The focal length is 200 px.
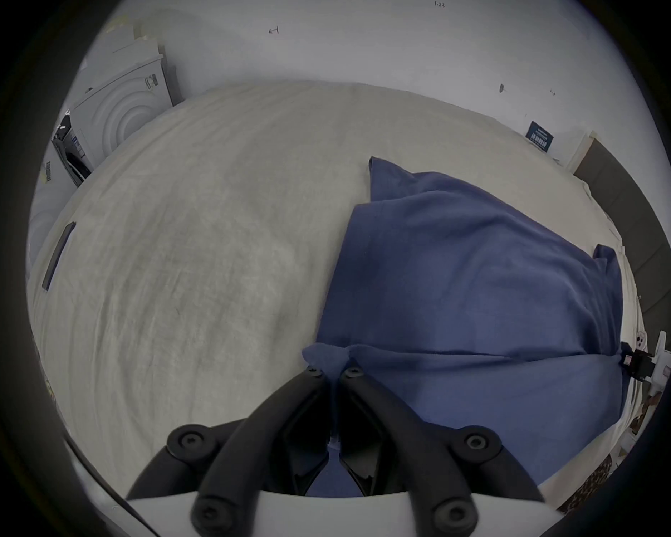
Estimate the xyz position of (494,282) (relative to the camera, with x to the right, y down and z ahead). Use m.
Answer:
(0.138, 0.012, 0.140)

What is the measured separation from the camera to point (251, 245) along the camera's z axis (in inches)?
5.76

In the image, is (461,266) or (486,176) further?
(486,176)

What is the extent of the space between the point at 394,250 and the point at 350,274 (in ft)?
0.125

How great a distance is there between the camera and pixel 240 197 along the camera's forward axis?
0.172 m

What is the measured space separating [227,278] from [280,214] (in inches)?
2.67

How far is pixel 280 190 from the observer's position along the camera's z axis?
17.6 cm

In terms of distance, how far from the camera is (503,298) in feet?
0.441

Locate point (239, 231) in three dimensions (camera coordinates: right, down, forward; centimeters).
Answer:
(-7.8, -3.0, 15.3)

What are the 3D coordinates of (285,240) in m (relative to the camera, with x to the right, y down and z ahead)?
(-0.038, -0.021, 0.149)

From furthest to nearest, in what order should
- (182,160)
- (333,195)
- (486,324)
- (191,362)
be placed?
(182,160) > (333,195) > (486,324) > (191,362)

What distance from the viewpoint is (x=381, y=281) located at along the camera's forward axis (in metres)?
0.135

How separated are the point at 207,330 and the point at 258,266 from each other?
2.26 inches

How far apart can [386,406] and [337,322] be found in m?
0.064

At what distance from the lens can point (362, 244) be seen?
14.4 centimetres

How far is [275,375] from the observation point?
4.13 inches

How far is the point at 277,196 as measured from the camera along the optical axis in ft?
0.564

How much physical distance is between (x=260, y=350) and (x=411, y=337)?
0.095 metres

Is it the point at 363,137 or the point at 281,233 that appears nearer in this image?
the point at 281,233

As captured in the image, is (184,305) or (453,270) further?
(453,270)

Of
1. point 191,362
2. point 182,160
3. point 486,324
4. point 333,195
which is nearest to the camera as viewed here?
point 191,362

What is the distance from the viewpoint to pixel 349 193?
0.176 meters

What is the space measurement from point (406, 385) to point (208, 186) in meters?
0.254
